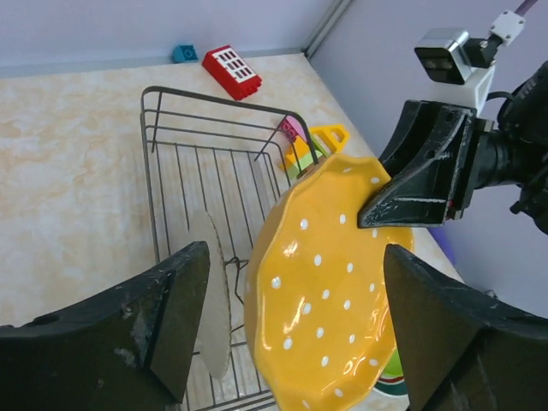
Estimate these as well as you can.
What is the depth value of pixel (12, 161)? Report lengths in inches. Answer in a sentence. The camera is separated from pixel (12, 161) by 18.5 in.
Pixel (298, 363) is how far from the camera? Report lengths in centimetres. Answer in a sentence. The distance from the camera to pixel (298, 363) is 25.9 cm.
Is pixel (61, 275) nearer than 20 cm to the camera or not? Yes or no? no
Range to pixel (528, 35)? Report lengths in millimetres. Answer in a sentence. The z-distance from the camera to pixel (528, 35) is 615 mm.
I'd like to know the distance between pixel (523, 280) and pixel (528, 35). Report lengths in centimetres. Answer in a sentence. The actual distance between pixel (523, 280) and pixel (528, 35) is close to 48.8 cm.
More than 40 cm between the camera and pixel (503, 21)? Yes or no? no
